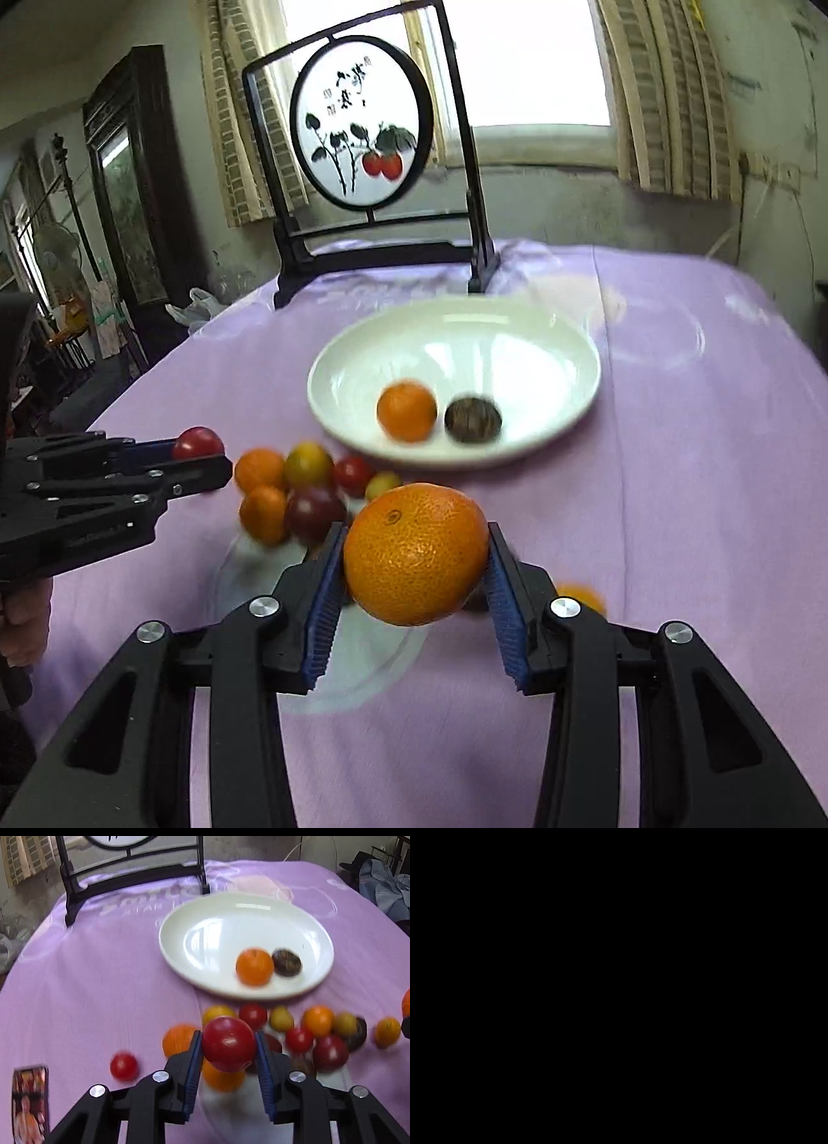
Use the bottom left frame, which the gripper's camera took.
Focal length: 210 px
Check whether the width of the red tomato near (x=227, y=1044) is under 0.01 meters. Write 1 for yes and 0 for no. 0
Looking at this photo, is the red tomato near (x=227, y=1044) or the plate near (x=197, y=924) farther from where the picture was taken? The plate.
